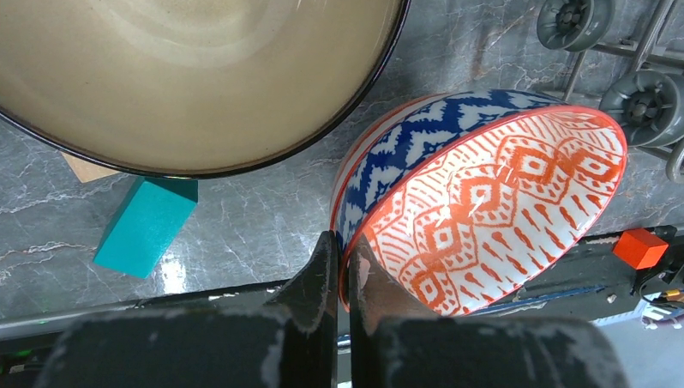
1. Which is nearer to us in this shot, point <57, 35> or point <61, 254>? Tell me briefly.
The nearer one is point <57, 35>.
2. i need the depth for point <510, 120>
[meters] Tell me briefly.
Depth: 0.102 m.
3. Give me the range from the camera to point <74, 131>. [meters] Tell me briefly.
I'd say 0.107 m.
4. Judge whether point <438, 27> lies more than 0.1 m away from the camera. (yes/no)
Yes.
